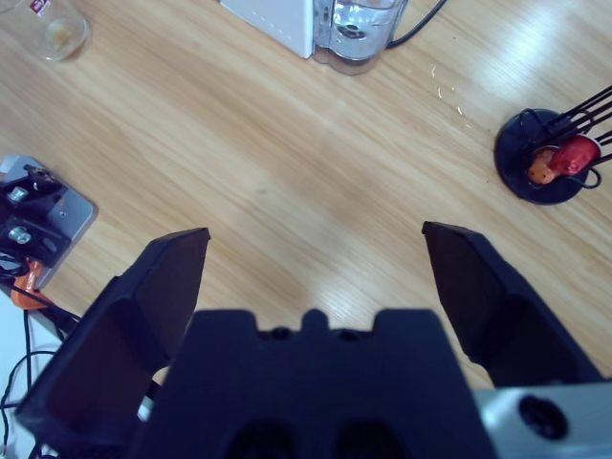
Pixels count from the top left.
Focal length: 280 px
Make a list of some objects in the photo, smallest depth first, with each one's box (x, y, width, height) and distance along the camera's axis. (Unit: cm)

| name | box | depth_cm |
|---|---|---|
| white coffee machine | [221, 0, 186, 75] | 27.6 |
| metal mounting plate | [0, 155, 98, 134] | 29.8 |
| clear glass cup | [0, 0, 90, 61] | 32.2 |

